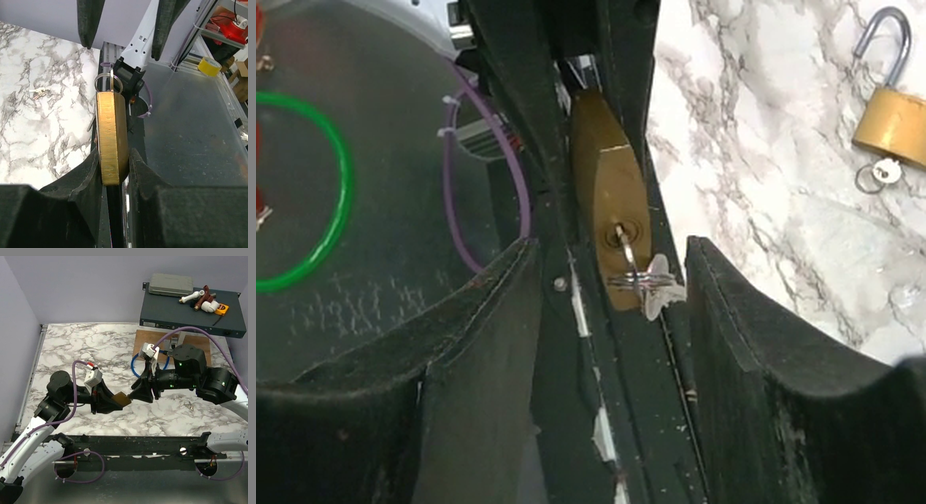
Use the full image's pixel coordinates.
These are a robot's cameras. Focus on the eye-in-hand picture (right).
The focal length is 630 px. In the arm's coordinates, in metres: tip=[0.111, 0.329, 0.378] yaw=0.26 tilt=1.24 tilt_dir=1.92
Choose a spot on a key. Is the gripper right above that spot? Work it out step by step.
Key: pixel (645, 281)
Where the gripper would land: (645, 276)
Error right in the image ≈ 0.000 m
Error up in the image ≈ -0.002 m
Image right, in the arm's axes = (cos(yaw), sin(yaw)) = (cos(0.26), sin(0.26)) = (0.966, 0.257)
Image up, in the arm's axes = (-sin(yaw), cos(yaw)) = (-0.257, 0.966)
Move = error right * image right + error up * image up = 0.000 * (0.966, 0.257) + (-0.002) * (-0.257, 0.966) = (0.001, -0.002) m
New position = tip + move = (0.111, 0.329) + (0.001, -0.002) = (0.112, 0.327) m
Length of the move = sqrt(0.001^2 + (-0.002)^2) = 0.002 m
Lined up (within 0.02 m)? 0.002 < 0.02, so yes
